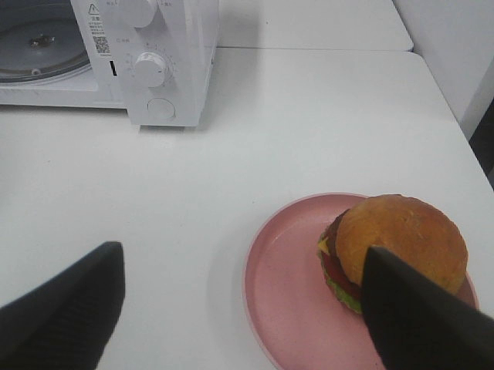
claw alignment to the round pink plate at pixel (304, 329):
right: 5.2 cm / down: 17.3 cm
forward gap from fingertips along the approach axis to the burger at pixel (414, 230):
14.7 cm
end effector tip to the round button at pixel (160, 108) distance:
41.1 cm
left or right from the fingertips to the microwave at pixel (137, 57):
left
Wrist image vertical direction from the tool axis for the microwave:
up
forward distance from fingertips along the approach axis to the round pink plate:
16.0 cm
